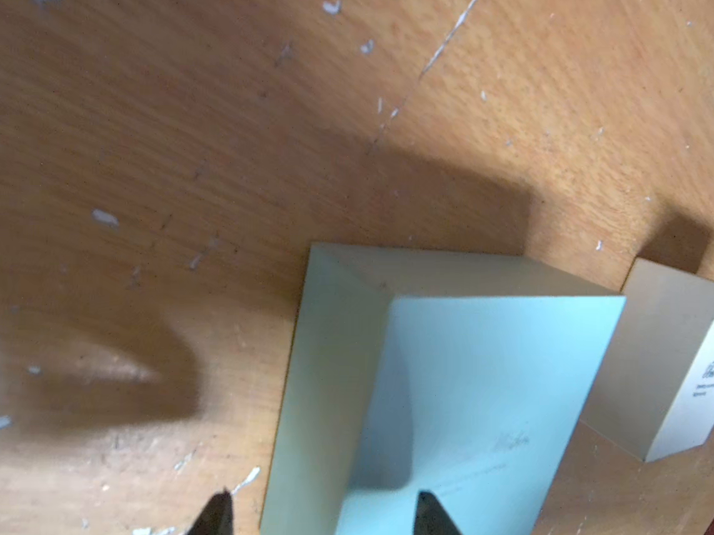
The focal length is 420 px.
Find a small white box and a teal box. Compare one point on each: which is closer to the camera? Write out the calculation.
Small white box: pixel (693, 325), depth ≈ 17.9 cm
Teal box: pixel (447, 349), depth ≈ 9.7 cm
Compare the depths: 9.7 < 17.9
Closer: teal box
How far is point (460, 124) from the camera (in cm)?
12.2
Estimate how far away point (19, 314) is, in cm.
8.4
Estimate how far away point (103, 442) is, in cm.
10.2
